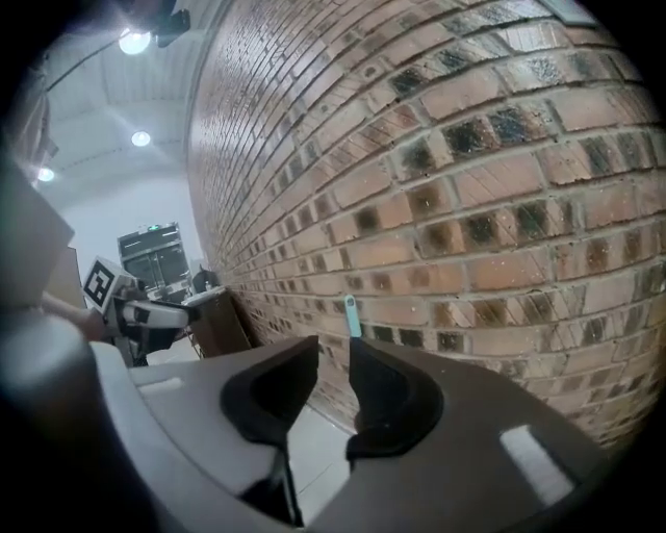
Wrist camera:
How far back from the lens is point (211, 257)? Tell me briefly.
The depth is 2067 millimeters.

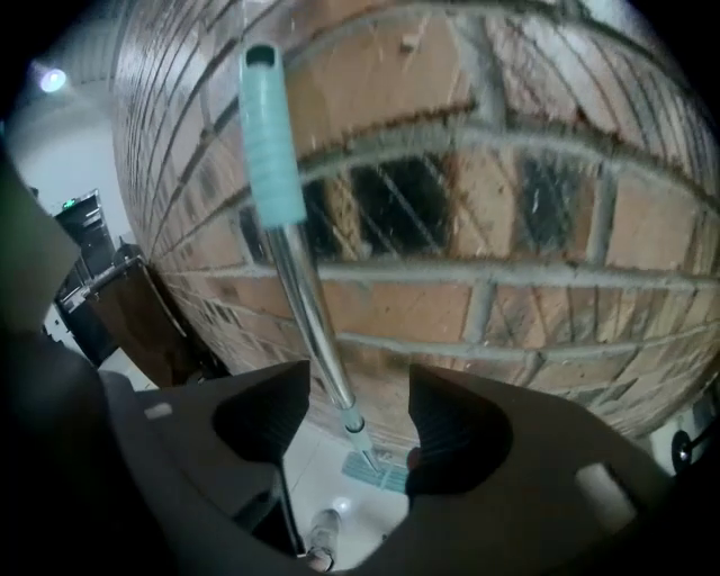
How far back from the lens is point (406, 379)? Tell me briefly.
The depth is 149 millimeters.

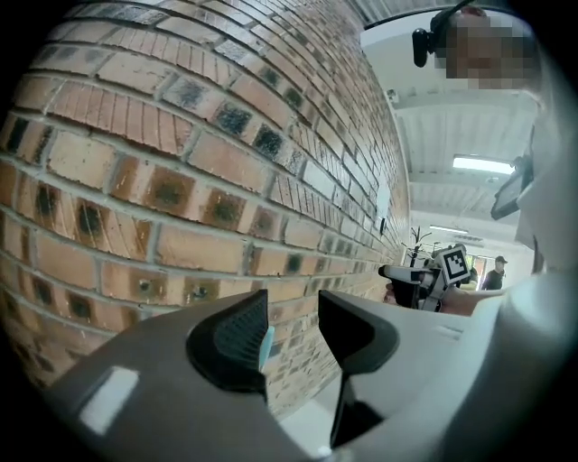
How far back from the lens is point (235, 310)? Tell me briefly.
The depth is 62 millimeters.

